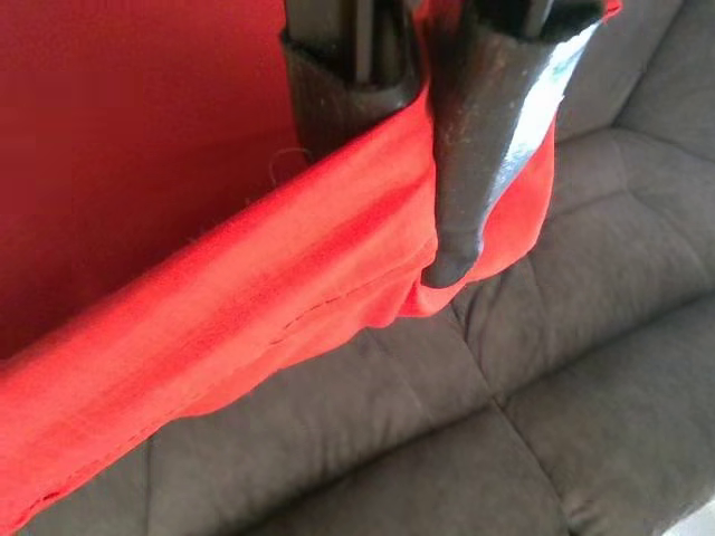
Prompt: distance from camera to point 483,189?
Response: about 6.4 cm

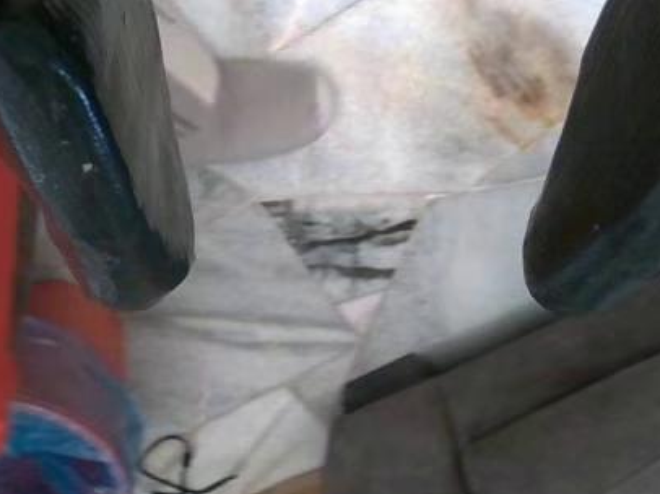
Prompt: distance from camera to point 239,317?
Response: about 90.2 cm

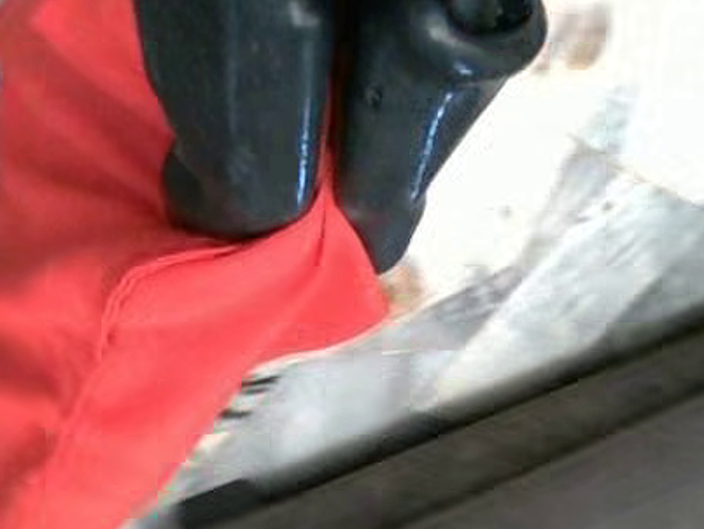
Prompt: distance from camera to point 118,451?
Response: about 10.0 cm

